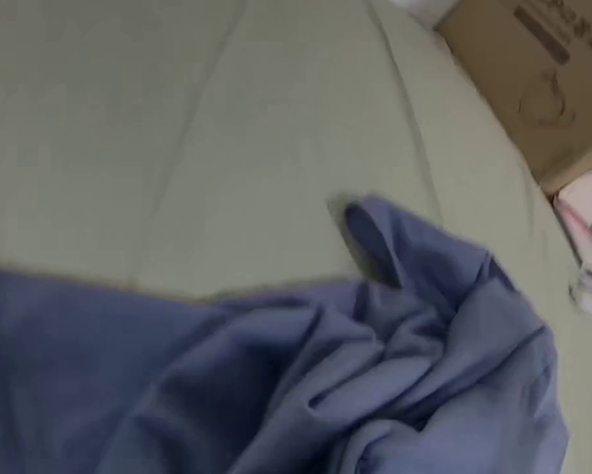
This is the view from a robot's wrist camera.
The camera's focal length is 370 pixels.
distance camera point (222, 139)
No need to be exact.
approx. 9 inches

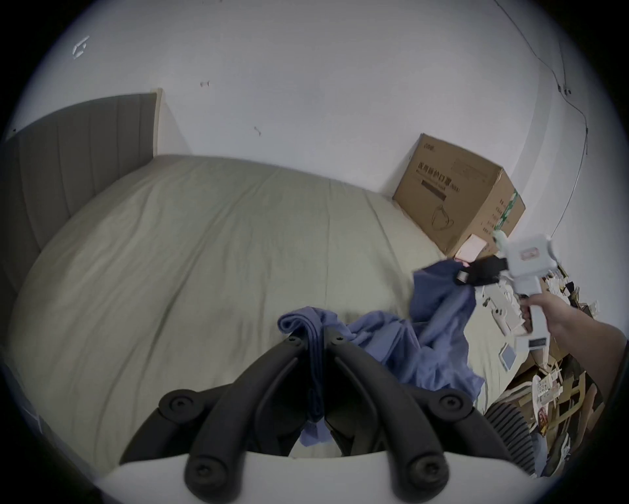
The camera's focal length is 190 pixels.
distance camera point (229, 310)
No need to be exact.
approx. 10 inches

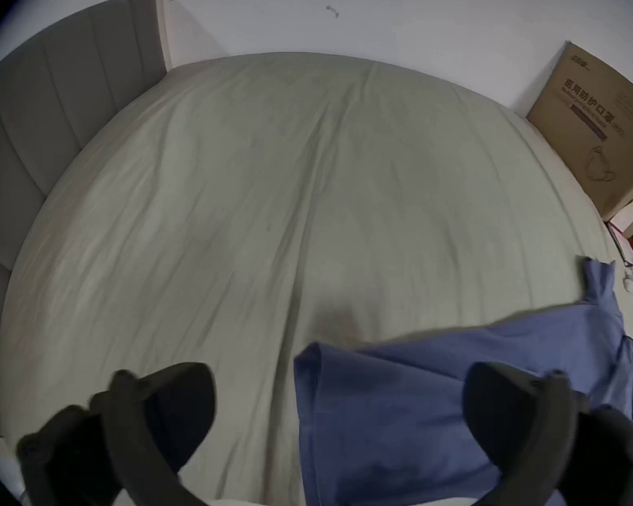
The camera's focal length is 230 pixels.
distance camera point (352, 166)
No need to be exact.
approx. 10 inches

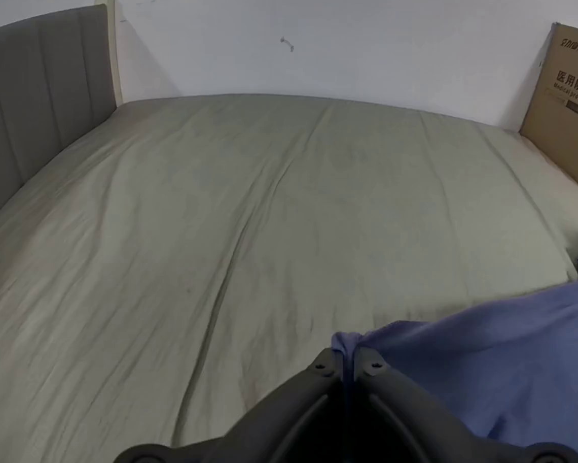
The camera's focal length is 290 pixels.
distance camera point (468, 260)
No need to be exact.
approx. 12 inches

